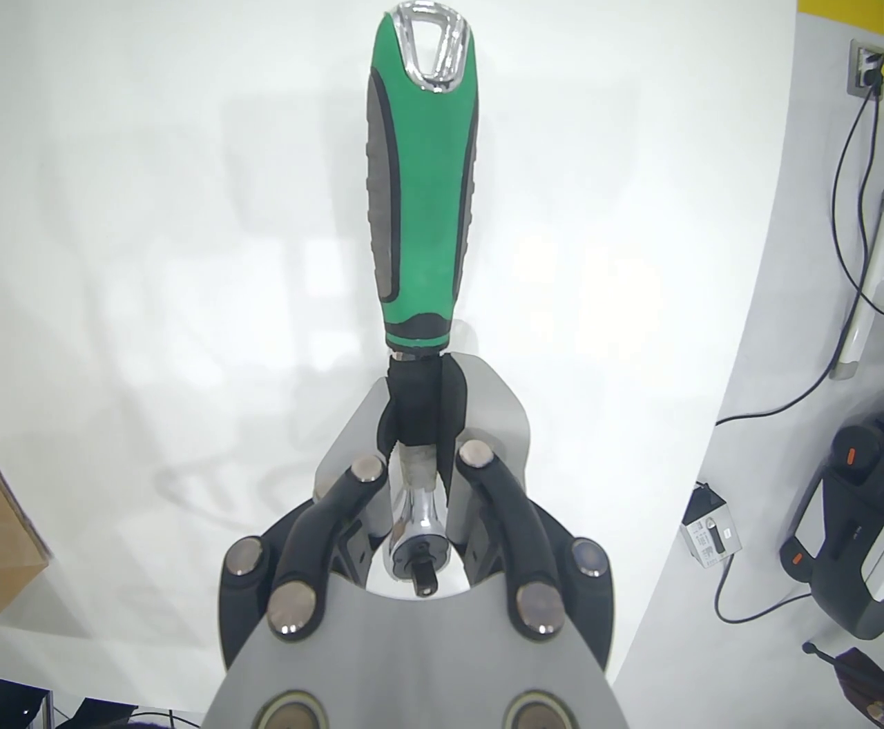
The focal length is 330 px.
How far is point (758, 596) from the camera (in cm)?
111.5
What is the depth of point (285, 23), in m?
0.092
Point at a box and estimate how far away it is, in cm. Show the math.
Pixel: (707, 525)
Edges: (683, 536), (729, 514)
Span in the image = sqrt((729 - 683)^2 + (536 - 514)^2) = 51 px
Physical span: about 13.4 cm
Distance = focal length * physical span / span in the image = 330 * 13.4 / 51 = 86.7 cm
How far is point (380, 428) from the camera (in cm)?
9.7
